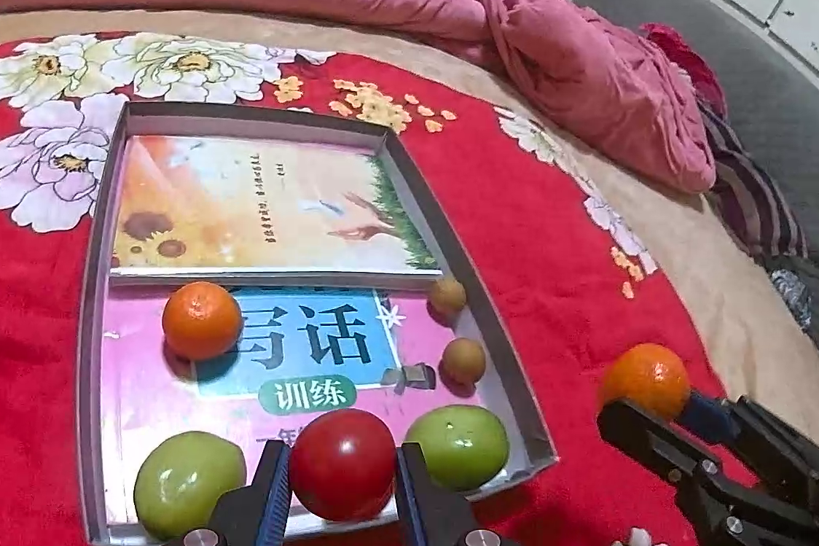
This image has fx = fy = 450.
If the small red tomato located at x=342, y=463 were put where the orange located at x=200, y=316 is and the orange located at x=200, y=316 where the small red tomato located at x=342, y=463 is, would the orange located at x=200, y=316 be moving toward the camera?
=> yes
If someone said the orange located at x=200, y=316 is farther from the camera than the small red tomato located at x=342, y=463, would they be right or wrong?
=> right
If this photo were flipped left to right, which half would the green oval fruit located at x=183, y=477 appear in, left or right?
=> right
Looking from the camera, should the label 'the orange located at x=200, y=316 is on the left of the small red tomato located at x=342, y=463' be rejected?
=> no
From the camera, which is not to the right of the other, the orange located at x=200, y=316 or the small red tomato located at x=342, y=463?
=> the orange
